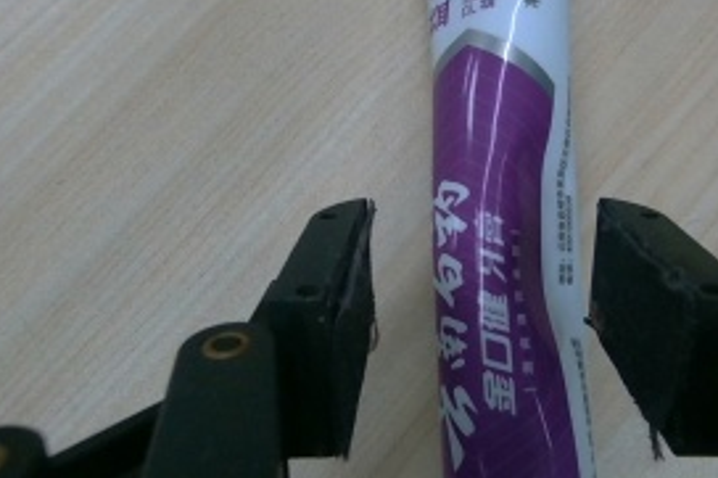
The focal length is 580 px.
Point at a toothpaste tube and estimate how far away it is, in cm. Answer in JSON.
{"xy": [500, 270], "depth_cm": 11.5}
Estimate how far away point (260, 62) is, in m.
0.153
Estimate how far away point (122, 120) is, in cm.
14.9
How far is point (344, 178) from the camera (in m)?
0.146
